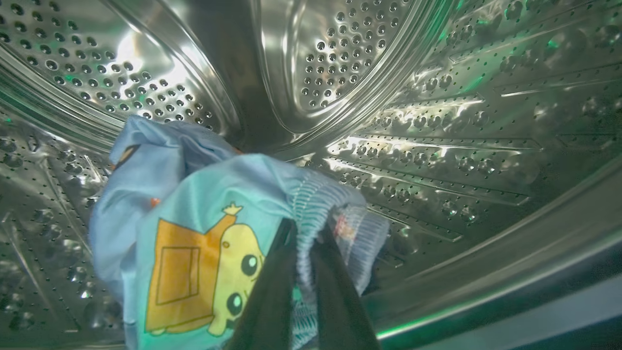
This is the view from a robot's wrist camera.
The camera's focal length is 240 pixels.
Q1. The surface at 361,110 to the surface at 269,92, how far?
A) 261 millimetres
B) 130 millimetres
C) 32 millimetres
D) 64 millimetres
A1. B) 130 millimetres

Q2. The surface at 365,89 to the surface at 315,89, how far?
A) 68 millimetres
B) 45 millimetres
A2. A) 68 millimetres

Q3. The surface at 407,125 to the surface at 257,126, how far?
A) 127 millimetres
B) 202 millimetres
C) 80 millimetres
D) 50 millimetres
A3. B) 202 millimetres

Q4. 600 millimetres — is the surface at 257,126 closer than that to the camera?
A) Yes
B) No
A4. A) Yes

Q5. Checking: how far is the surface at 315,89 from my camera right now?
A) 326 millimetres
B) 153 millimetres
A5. A) 326 millimetres

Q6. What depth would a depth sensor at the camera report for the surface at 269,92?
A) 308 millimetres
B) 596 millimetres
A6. A) 308 millimetres

